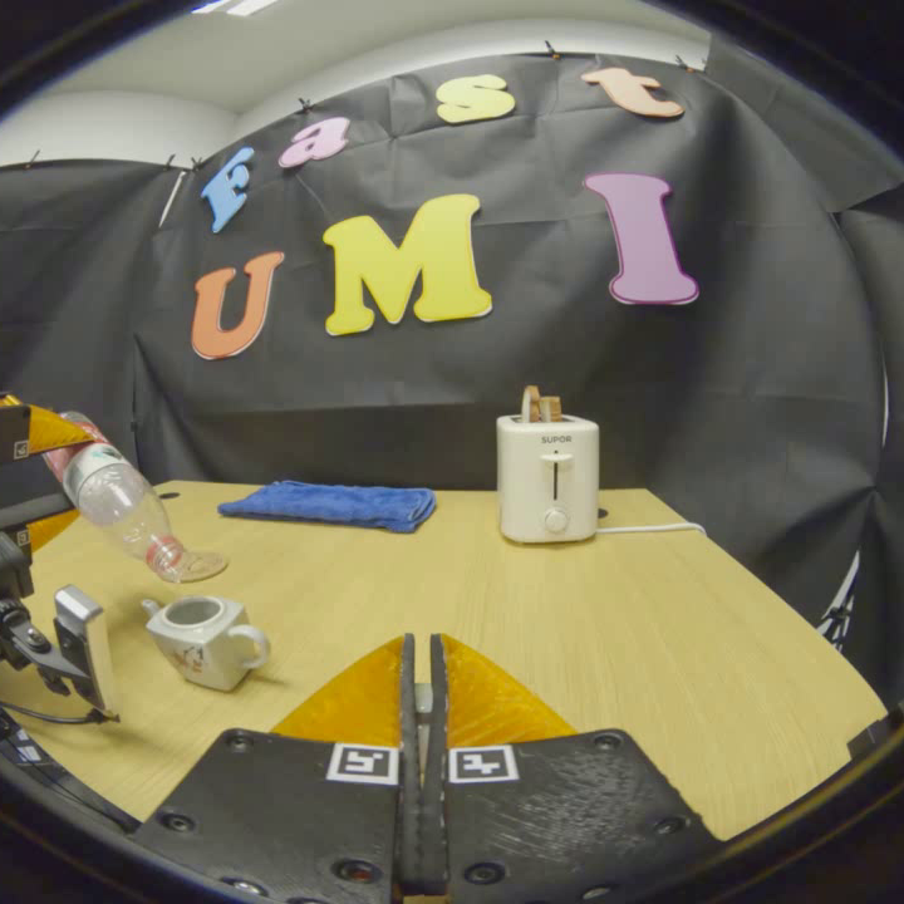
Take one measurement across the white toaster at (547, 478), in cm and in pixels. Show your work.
Actual size: about 12.4 cm
Edge pixels: (497, 478), (598, 478)
Size in the image = 598 - 497 = 101 px
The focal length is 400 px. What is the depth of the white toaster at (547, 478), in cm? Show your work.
Distance = focal length * actual size / size in the image = 400 * 12.4 / 101 = 49.1 cm
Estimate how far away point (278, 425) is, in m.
0.860
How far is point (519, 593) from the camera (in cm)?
35.8
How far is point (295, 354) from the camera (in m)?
0.836
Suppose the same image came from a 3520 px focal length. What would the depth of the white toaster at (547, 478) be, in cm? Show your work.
Distance = focal length * actual size / size in the image = 3520 * 12.4 / 101 = 432.2 cm
